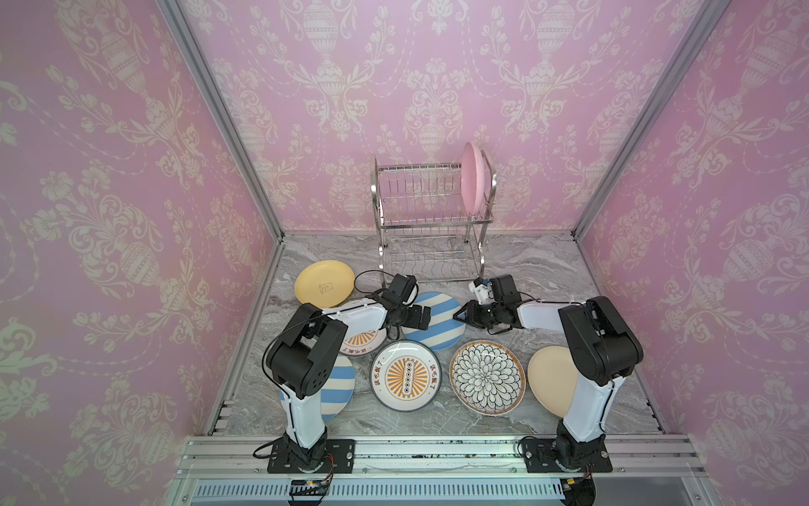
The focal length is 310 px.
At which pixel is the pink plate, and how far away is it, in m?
(476, 178), 0.762 m
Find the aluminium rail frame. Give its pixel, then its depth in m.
(434, 471), 0.737 m
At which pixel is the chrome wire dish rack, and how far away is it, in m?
(424, 235), 1.239 m
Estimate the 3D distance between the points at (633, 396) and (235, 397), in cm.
108.1
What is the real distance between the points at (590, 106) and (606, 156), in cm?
20.3
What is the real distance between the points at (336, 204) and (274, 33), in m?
0.532
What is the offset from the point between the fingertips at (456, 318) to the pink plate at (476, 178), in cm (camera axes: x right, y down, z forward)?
1.7, -37.9, -22.0
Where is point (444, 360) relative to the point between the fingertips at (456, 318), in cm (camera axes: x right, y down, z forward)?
-4.4, 11.0, -7.2
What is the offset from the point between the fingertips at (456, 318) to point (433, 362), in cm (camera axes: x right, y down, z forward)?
-7.9, 11.1, -9.1
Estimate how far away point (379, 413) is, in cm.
82.4
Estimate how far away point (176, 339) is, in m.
0.751
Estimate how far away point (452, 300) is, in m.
1.028
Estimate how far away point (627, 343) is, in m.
0.523
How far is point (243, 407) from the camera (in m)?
0.838
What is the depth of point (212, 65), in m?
0.818
